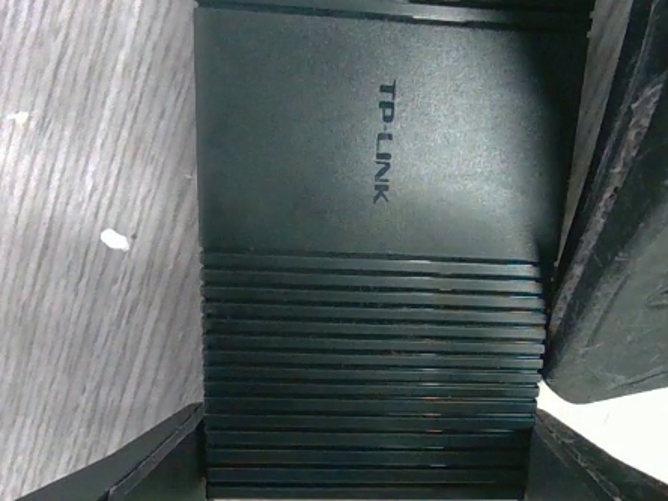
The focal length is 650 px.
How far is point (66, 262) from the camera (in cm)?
13.8
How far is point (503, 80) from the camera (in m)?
0.11
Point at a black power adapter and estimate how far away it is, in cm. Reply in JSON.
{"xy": [390, 89], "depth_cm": 11.0}
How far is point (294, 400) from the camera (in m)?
0.12
